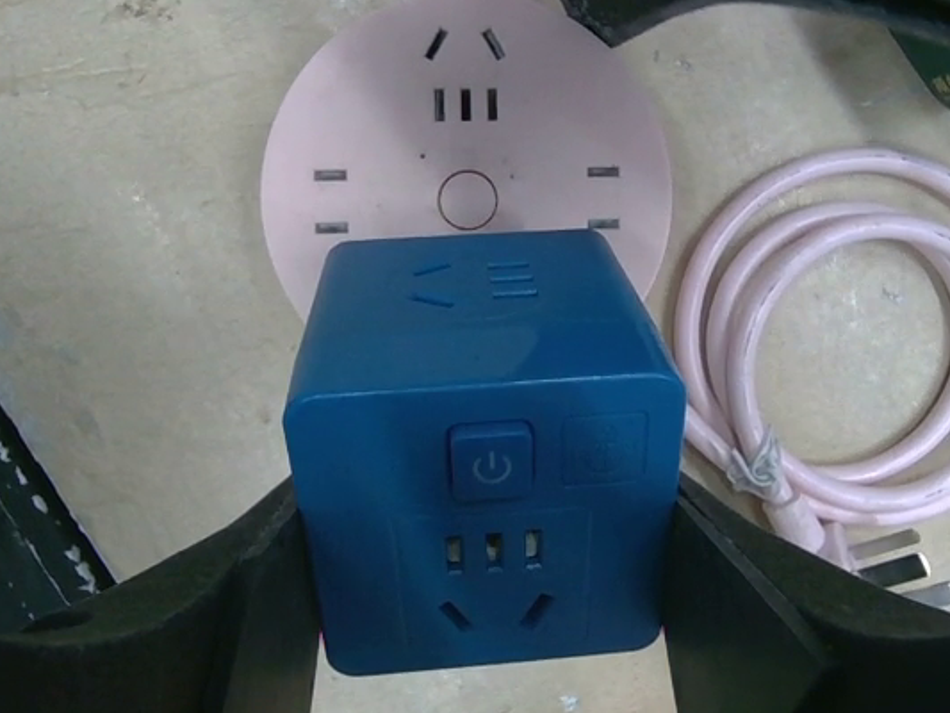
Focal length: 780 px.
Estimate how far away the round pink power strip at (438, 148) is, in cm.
19.0
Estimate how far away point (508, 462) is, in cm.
11.4
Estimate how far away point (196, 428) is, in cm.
22.0
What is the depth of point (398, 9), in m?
0.184
